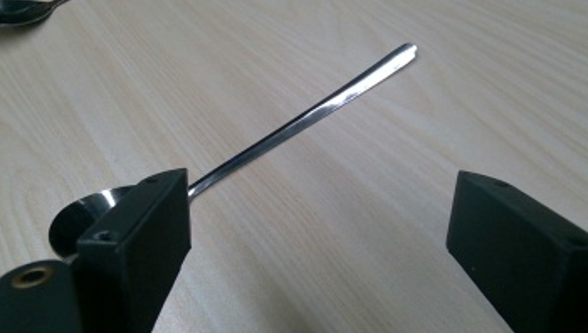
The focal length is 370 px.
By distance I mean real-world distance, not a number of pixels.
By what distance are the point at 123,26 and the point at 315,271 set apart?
0.182 m

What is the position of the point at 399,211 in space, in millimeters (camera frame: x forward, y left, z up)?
(149, -42, -18)

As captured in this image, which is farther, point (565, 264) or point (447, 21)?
point (447, 21)

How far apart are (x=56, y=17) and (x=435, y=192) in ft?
0.799

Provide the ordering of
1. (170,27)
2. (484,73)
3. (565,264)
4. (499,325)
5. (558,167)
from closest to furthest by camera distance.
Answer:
(565,264)
(499,325)
(558,167)
(484,73)
(170,27)

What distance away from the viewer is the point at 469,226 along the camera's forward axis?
0.090 meters

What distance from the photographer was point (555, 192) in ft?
0.488

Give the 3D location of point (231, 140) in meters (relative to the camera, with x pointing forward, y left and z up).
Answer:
(0.171, 0.030, 0.012)

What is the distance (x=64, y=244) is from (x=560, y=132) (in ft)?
0.670

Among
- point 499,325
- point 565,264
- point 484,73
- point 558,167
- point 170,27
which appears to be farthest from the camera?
point 170,27

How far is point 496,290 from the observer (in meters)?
0.082

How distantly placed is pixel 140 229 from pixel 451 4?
0.205 m

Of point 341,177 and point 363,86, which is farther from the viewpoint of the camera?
point 363,86

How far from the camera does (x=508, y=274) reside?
0.078 meters

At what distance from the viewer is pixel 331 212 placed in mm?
151

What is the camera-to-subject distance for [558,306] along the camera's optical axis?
0.220 feet

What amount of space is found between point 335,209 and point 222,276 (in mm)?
52

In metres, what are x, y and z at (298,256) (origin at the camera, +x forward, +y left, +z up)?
(0.143, -0.002, -0.035)

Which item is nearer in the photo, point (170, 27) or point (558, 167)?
point (558, 167)

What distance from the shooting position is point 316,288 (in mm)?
137

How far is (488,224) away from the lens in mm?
83

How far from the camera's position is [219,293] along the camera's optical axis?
138 mm

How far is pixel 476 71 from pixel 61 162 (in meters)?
0.206
